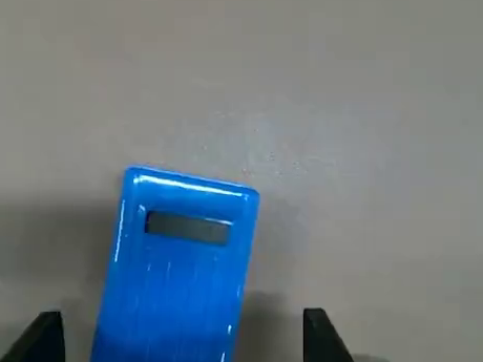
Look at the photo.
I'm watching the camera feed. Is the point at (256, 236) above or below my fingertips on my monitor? above
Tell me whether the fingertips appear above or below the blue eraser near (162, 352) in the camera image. above
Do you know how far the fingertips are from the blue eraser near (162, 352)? around 17 millimetres
